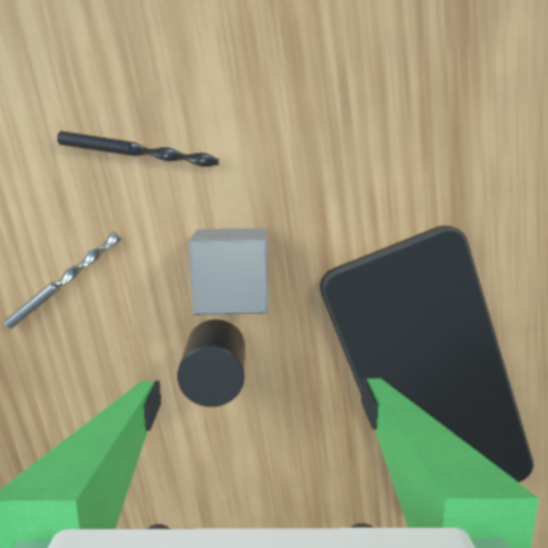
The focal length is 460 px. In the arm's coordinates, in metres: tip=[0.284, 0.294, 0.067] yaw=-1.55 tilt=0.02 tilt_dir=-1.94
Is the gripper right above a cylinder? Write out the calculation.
Cylinder: pixel (213, 364)
Spot straight below the gripper: (256, 293)
Error right in the image ≈ -0.021 m
Error up in the image ≈ -0.023 m
Image right, in the arm's axes = (cos(yaw), sin(yaw)) = (cos(-1.55), sin(-1.55)) = (0.021, -1.000)
Image up, in the arm's axes = (-sin(yaw), cos(yaw)) = (1.000, 0.021)
Move = error right × image right + error up × image up = -0.021 × (0.021, -1.000) + (-0.023) × (1.000, 0.021) = (-0.023, 0.021) m
New position = tip + move = (0.284, 0.294) + (-0.023, 0.021) = (0.261, 0.315) m
Distance to move = √((-0.023)² + 0.021²) = 0.031 m
Lined up (within 0.02 m)? 0.031 ≥ 0.02, so no
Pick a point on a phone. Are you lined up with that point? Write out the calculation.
Phone: pixel (430, 340)
Spot straight below the gripper: (256, 293)
Error right in the image ≈ 0.091 m
Error up in the image ≈ -0.025 m
Image right, in the arm's axes = (cos(yaw), sin(yaw)) = (cos(-1.55), sin(-1.55)) = (0.021, -1.000)
Image up, in the arm's axes = (-sin(yaw), cos(yaw)) = (1.000, 0.021)
Move = error right × image right + error up × image up = 0.091 × (0.021, -1.000) + (-0.025) × (1.000, 0.021) = (-0.023, -0.092) m
New position = tip + move = (0.284, 0.294) + (-0.023, -0.092) = (0.261, 0.202) m
Distance to move = √((-0.023)² + (-0.092)²) = 0.095 m
Lined up (within 0.02 m)? 0.095 ≥ 0.02, so no
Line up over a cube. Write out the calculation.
Cube: pixel (229, 271)
Spot straight below the gripper: (256, 293)
Error right in the image ≈ -0.013 m
Error up in the image ≈ 0.020 m
Image right, in the arm's axes = (cos(yaw), sin(yaw)) = (cos(-1.55), sin(-1.55)) = (0.021, -1.000)
Image up, in the arm's axes = (-sin(yaw), cos(yaw)) = (1.000, 0.021)
Move = error right × image right + error up × image up = -0.013 × (0.021, -1.000) + 0.020 × (1.000, 0.021) = (0.020, 0.013) m
New position = tip + move = (0.284, 0.294) + (0.020, 0.013) = (0.304, 0.307) m
Distance to move = √(0.020² + 0.013²) = 0.024 m
Lined up before moving (within 0.02 m)? 0.024 ≥ 0.02, so no
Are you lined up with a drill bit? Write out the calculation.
Drill bit: pixel (132, 149)
Spot straight below the gripper: (256, 293)
Error right in the image ≈ -0.058 m
Error up in the image ≈ 0.073 m
Image right, in the arm's axes = (cos(yaw), sin(yaw)) = (cos(-1.55), sin(-1.55)) = (0.021, -1.000)
Image up, in the arm's axes = (-sin(yaw), cos(yaw)) = (1.000, 0.021)
Move = error right × image right + error up × image up = -0.058 × (0.021, -1.000) + 0.073 × (1.000, 0.021) = (0.072, 0.060) m
New position = tip + move = (0.284, 0.294) + (0.072, 0.060) = (0.356, 0.354) m
Distance to move = √(0.072² + 0.060²) = 0.094 m
Lined up (within 0.02 m)? 0.094 ≥ 0.02, so no
